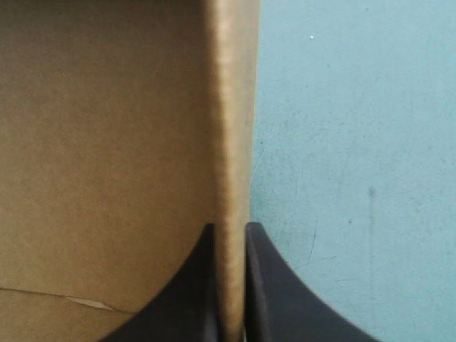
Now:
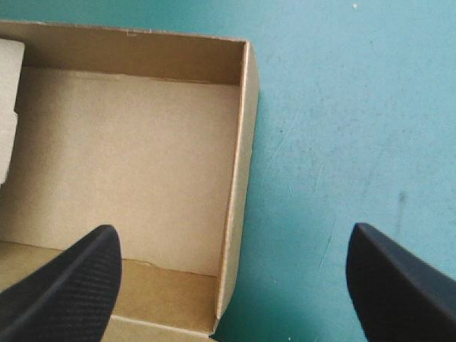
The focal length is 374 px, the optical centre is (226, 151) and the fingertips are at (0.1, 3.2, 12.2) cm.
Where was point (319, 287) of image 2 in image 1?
[311, 281]
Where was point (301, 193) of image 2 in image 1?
[285, 195]
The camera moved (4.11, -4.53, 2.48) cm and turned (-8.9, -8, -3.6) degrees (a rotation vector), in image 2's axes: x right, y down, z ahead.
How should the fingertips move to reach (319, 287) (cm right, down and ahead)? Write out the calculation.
In image 1: (311, 281)
Lens distortion: small
Without the rotation = (311, 281) rotated by (8.9, 8, 3.6) degrees = (357, 229)
Shift in y = 229 - 287 = -58 px
Pixels from centre = 229 - 151 = 78 px
Depth = (focal length * move down - pixels from centre * move ahead) / shift = (374 * (-4.53) - 78 * 2.48) / (-58) = (-1694.22 - 193.44) / (-58) = -1887.66 / (-58) = 32.5 cm
Right of the camera = (x - centre x) * depth / focal length = (319 - 226) * 32.5 / 374 = 8.1 cm
Down from the camera = (y - centre y) * depth / focal length = (287 - 151) * 32.5 / 374 = 11.8 cm
From the fingertips = (right, down, depth) - fingertips = (8.1, 11.8, 32.5) - (0.1, 3.2, 12.2) = (8.0, 8.6, 20.3) cm
Would closing now pinch that exact spot? no
